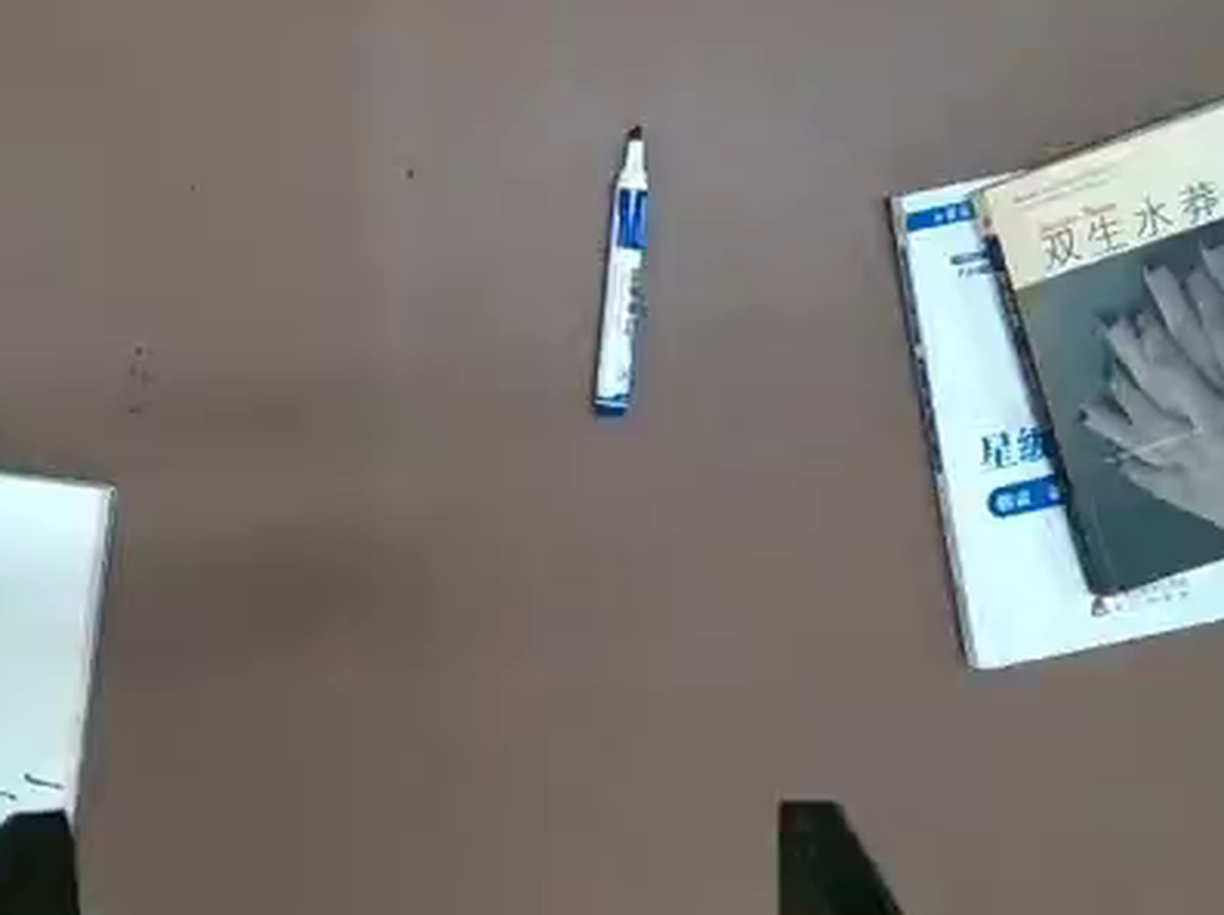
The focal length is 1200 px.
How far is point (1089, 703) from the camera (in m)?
0.605
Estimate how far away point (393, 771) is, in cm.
59.7
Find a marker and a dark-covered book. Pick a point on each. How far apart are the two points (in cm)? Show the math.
Marker: at (633, 186), depth ≈ 56.4 cm
Dark-covered book: at (1188, 266), depth ≈ 55.8 cm
Offset in the image plane ≈ 26.4 cm
Depth offset = 56.4 − 55.8 = 0.6 cm
Straight-line distance = √(offset in the image plane² + depth offset²) = √(26.4² + 0.6²) = 26.4 cm
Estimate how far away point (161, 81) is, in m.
0.561
